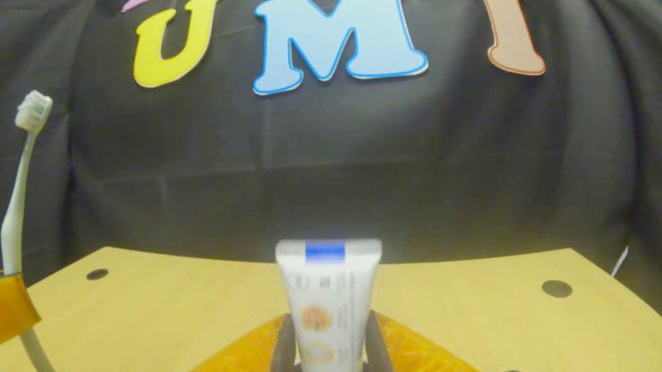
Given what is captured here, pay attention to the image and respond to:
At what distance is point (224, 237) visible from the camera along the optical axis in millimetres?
598

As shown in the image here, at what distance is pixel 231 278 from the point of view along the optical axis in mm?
421

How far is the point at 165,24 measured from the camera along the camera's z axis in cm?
55.1

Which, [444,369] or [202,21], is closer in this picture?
[444,369]

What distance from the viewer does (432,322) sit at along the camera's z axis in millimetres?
278

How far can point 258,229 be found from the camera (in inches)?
22.82

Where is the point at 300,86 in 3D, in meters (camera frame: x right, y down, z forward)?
(-0.060, -0.225, 0.524)

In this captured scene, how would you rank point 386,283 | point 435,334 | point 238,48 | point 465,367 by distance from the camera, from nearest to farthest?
point 465,367 < point 435,334 < point 386,283 < point 238,48

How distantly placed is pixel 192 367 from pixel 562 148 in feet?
2.450

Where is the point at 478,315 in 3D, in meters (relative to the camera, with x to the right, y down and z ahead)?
(0.183, 0.176, 0.273)

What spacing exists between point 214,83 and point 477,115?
1.821ft

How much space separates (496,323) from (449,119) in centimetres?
40.1

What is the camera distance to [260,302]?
0.347 m

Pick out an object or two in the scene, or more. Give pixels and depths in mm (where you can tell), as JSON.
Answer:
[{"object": "toothbrush", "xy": [17, 207]}, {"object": "white toothpaste tube", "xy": [329, 312], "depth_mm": 111}]

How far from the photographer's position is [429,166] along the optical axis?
1.648ft

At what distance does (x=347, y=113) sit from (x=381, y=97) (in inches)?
2.93

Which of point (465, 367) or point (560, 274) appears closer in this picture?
point (465, 367)

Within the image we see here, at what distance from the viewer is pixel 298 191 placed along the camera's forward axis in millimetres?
553
